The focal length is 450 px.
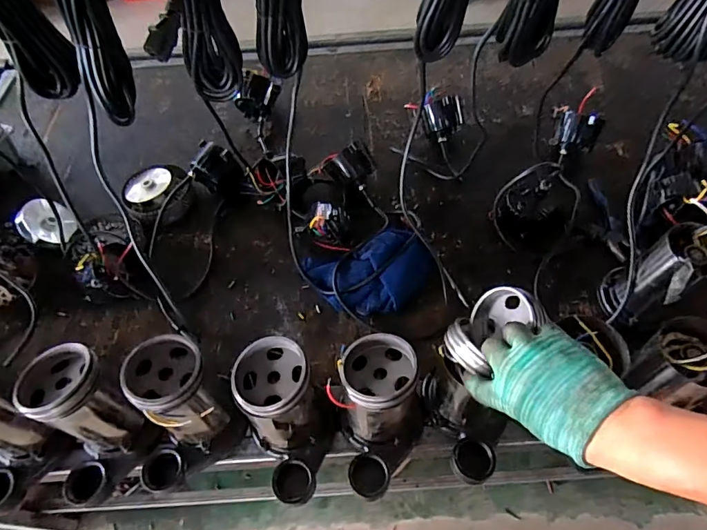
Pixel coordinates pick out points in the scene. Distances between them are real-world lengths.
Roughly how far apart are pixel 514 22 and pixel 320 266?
0.468m

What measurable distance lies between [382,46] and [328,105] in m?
0.255

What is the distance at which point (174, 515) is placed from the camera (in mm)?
1285

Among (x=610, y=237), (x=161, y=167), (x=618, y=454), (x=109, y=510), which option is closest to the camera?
(x=618, y=454)

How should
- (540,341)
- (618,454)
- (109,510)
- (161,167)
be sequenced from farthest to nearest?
(109,510) > (161,167) > (540,341) > (618,454)

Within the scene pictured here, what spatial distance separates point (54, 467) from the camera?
2.126 ft

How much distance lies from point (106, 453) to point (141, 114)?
0.747m

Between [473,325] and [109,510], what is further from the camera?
[109,510]

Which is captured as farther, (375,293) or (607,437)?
(375,293)

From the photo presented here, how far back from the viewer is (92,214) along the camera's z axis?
0.883 meters

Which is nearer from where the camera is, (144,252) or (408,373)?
(408,373)

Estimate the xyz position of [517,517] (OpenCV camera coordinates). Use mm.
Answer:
(460, 708, 1267)

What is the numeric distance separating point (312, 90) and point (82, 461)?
0.881 m

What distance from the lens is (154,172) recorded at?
0.920 metres

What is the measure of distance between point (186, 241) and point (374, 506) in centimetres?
92.6

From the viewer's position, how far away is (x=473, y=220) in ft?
2.824

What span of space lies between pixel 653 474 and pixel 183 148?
1.063m

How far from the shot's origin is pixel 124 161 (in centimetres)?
100.7

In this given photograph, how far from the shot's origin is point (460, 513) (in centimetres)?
127.1

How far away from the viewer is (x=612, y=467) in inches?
14.65

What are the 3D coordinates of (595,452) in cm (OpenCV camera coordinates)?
(20.4, 15.8, 38.1)

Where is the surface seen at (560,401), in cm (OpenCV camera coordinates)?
(18.4, 12.1, 40.1)

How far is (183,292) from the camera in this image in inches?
31.63
